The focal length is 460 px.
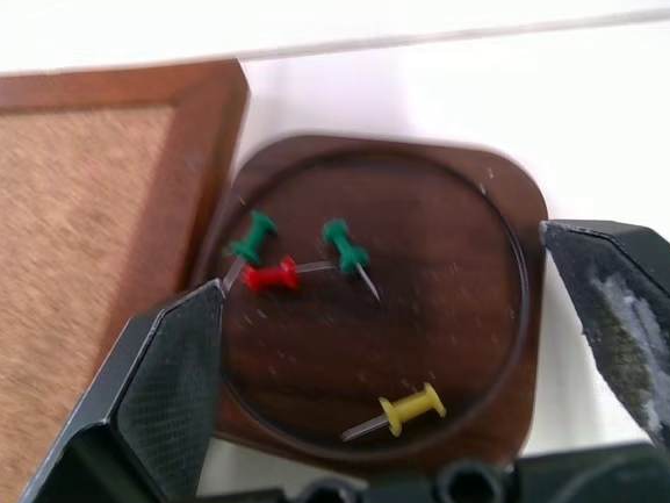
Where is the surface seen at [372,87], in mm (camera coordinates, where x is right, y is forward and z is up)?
(13, 157, 56)

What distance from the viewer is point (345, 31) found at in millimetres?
171

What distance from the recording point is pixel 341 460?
0.11 meters

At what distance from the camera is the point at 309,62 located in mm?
165

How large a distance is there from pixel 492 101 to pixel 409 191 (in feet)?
0.15

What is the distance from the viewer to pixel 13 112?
15.9 cm

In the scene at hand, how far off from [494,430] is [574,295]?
0.04m

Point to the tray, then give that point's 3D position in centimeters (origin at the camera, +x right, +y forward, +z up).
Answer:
[379, 311], at (1.2, 12.1, -1.6)

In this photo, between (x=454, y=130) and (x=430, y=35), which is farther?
(x=430, y=35)

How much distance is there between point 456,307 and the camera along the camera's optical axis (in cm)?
11.8

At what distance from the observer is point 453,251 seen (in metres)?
0.12

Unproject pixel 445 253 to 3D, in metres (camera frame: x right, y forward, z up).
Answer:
(0.030, 0.125, -0.001)

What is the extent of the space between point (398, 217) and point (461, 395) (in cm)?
5.1

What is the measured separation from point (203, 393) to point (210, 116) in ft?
0.31

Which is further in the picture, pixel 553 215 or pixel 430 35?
pixel 430 35

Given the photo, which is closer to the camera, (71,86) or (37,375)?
(37,375)

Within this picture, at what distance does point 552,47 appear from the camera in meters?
0.16

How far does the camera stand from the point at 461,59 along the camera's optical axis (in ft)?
0.52
